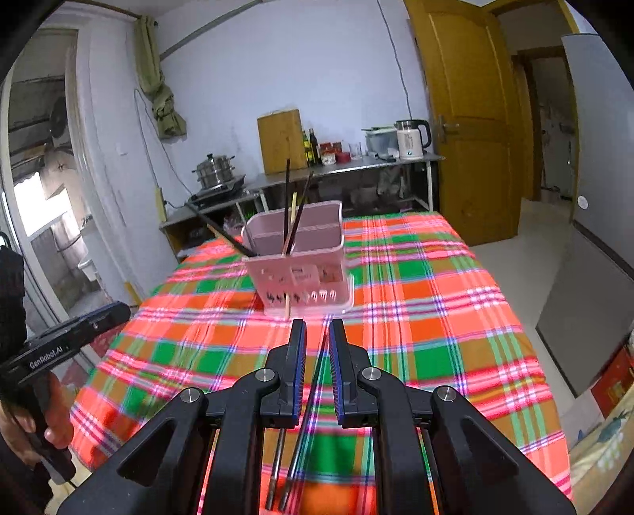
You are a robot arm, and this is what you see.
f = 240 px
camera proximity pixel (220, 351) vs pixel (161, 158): Pixel (220, 351).
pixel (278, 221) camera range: 39.4cm.
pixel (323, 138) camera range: 158.5cm.
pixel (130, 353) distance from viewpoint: 35.1cm.
